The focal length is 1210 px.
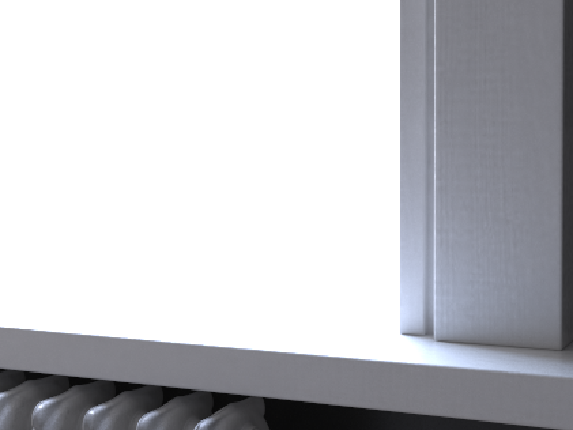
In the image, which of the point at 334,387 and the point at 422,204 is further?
the point at 422,204

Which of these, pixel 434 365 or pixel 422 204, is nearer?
pixel 434 365

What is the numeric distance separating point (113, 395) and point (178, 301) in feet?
0.77

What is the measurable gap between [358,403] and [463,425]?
0.32 m

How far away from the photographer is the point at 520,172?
166 cm

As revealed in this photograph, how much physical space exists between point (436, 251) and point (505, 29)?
12.7 inches

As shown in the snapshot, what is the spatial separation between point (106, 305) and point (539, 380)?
811 mm

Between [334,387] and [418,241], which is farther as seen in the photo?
[418,241]

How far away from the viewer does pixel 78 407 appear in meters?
1.80

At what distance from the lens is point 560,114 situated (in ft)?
5.37

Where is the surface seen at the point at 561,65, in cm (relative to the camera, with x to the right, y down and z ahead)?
(37, -20, 163)

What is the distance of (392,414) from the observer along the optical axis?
1917 millimetres

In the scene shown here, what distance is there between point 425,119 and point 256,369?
433 mm

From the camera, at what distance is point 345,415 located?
1.95 m

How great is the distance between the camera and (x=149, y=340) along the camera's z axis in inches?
68.5

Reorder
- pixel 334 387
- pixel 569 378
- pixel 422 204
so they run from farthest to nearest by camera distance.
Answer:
pixel 422 204
pixel 334 387
pixel 569 378

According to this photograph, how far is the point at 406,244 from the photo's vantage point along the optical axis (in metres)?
1.77

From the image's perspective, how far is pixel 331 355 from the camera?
1.63 m

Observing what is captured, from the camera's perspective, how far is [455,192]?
1.70 meters

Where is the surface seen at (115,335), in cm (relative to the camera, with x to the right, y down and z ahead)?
(-25, 18, 177)

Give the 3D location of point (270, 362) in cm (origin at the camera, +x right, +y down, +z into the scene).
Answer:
(-2, 20, 166)

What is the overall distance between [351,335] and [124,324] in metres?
0.35

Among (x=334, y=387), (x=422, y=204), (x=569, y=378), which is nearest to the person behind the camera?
(x=569, y=378)
